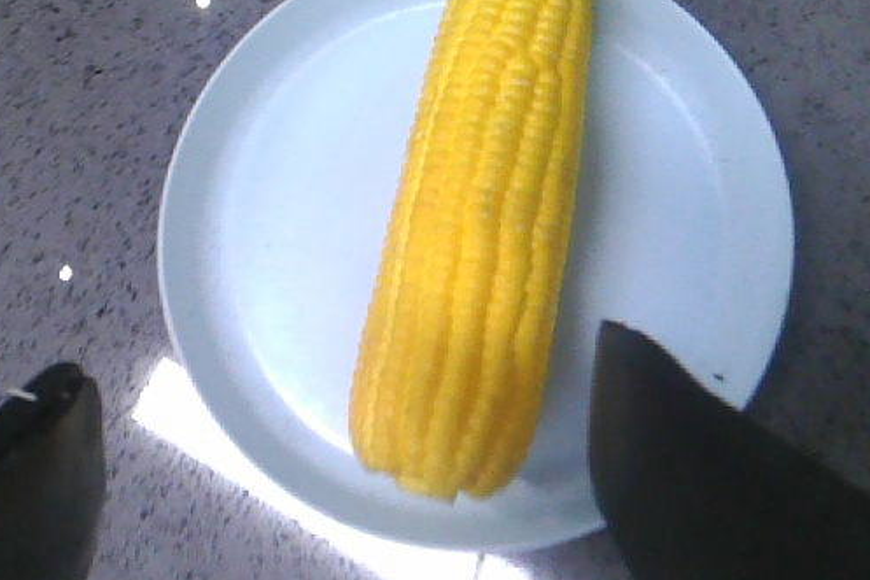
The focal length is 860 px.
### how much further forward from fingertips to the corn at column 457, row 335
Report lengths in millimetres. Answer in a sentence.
Along the tool axis, the corn at column 457, row 335 sits beyond the tool tip by 90 millimetres.

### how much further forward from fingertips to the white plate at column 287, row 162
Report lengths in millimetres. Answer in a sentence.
Along the tool axis, the white plate at column 287, row 162 sits beyond the tool tip by 174 millimetres.

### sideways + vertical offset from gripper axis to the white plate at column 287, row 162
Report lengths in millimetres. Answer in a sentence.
The alignment correction needed for the white plate at column 287, row 162 in gripper coordinates is 20 millimetres to the left and 23 millimetres down.

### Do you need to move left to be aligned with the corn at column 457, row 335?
no

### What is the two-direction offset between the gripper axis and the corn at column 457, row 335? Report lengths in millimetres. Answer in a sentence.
The alignment correction needed for the corn at column 457, row 335 in the gripper's own frame is 27 millimetres to the right and 40 millimetres down.

